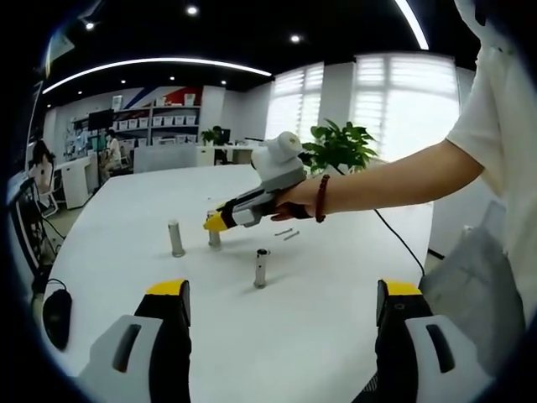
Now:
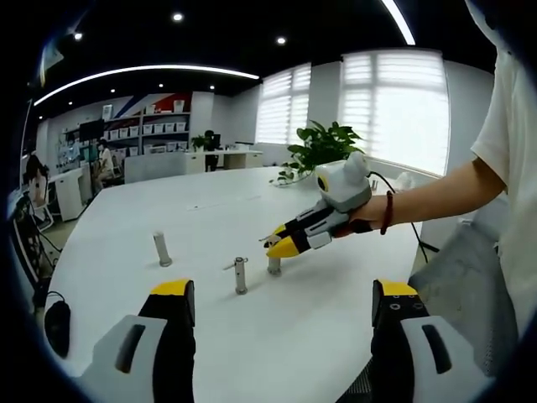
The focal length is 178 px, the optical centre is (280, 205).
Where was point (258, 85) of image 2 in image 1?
[269, 82]
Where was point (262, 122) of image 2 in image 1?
[272, 119]
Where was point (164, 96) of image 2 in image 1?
[175, 89]
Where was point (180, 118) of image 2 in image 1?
[191, 112]
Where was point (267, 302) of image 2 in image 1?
[286, 297]
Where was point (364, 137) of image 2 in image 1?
[376, 138]
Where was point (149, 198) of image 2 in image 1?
[160, 188]
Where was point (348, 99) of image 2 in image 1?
[360, 100]
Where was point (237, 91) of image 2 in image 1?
[249, 87]
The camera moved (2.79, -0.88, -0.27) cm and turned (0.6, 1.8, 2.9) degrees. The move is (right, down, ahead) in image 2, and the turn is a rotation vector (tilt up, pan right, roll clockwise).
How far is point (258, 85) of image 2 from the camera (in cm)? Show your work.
In image 1: (269, 82)
Lens distortion: too large to triangulate
Depth by eye ≈ 383.3 cm
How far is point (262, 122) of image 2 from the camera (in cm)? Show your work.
In image 1: (272, 119)
Lens distortion: too large to triangulate
Depth by eye ≈ 391.3 cm
